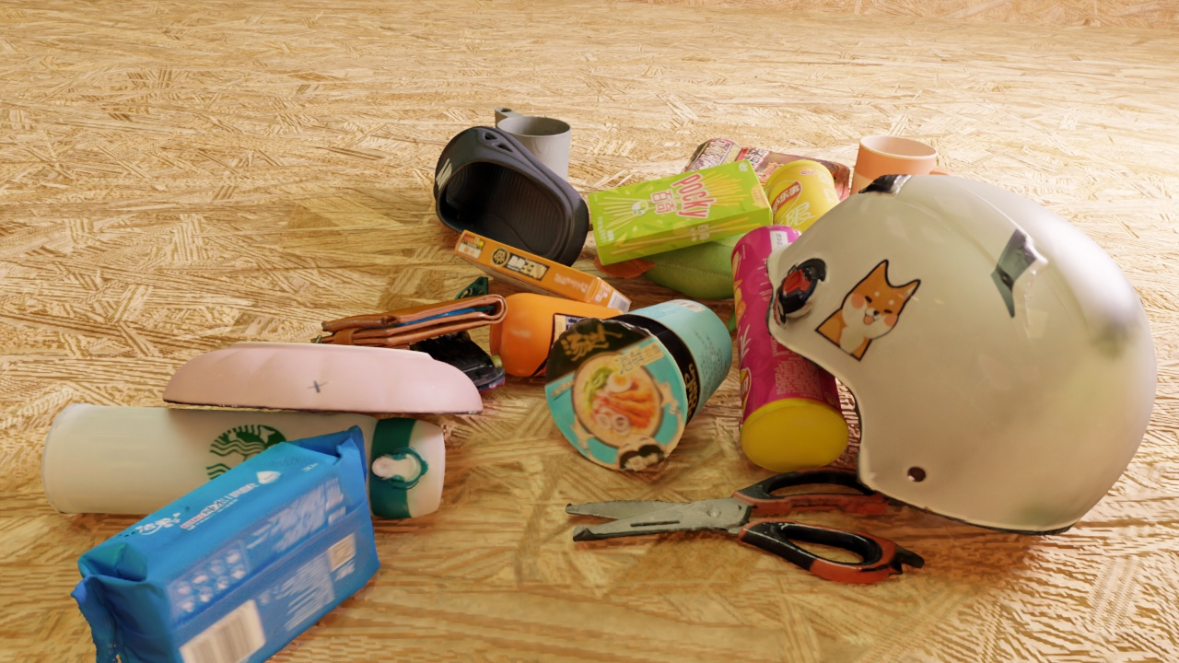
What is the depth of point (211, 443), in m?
0.477
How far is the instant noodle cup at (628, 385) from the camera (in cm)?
61.3
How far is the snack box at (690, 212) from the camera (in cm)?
77.1
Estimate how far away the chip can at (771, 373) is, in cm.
64.4
